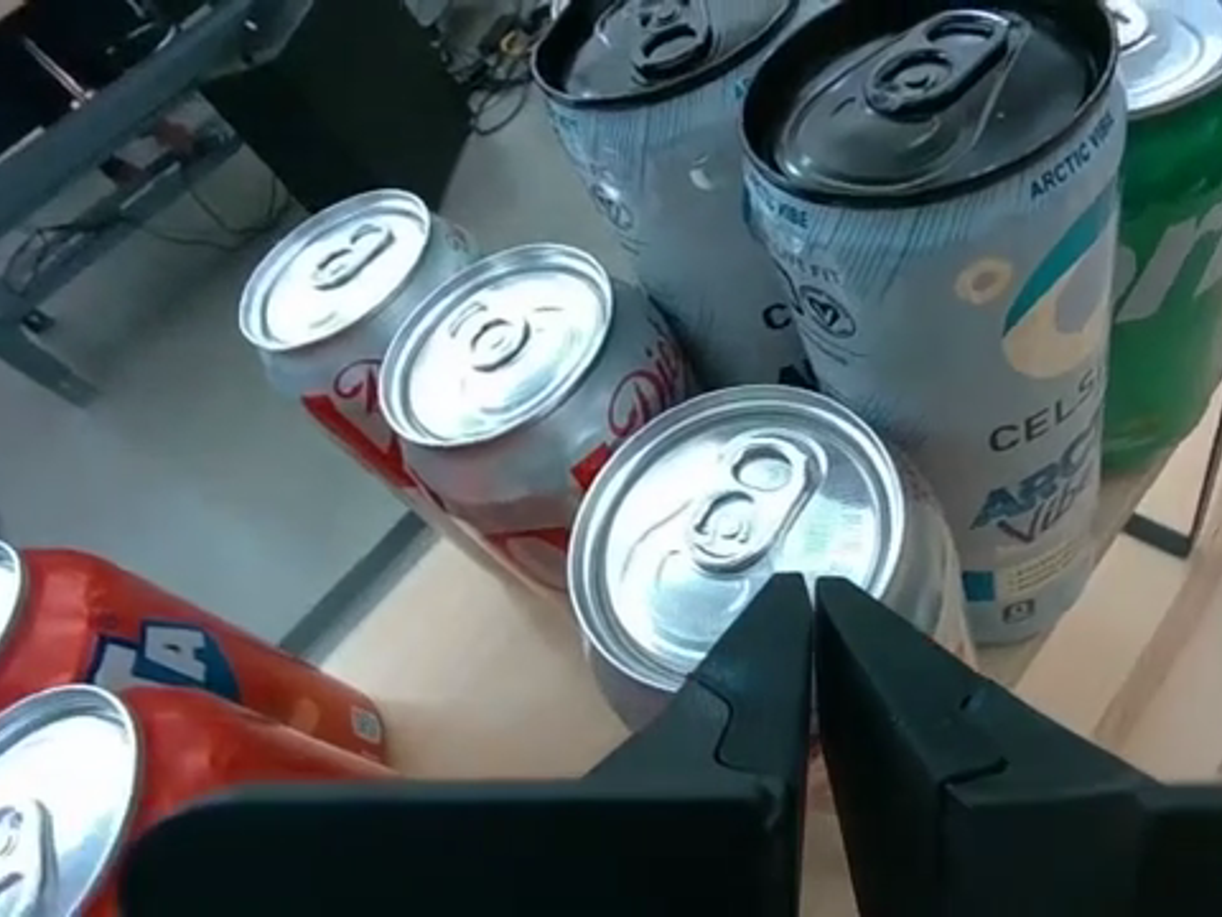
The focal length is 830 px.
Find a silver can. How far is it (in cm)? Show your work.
Location: (533, 368)
Edges: (448, 505), (618, 282)
Size in the image = √((618 - 448)² + (505 - 282)²) = 280 px
True size ≈ 5.6 cm
Distance from the camera = focal length × true size / size in the image = 830 × 5.6 / 280 = 16.6 cm
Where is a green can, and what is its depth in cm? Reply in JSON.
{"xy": [1195, 59], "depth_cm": 14.9}
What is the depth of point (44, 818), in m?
0.136
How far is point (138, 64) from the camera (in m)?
2.156
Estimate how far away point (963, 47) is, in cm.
11.9
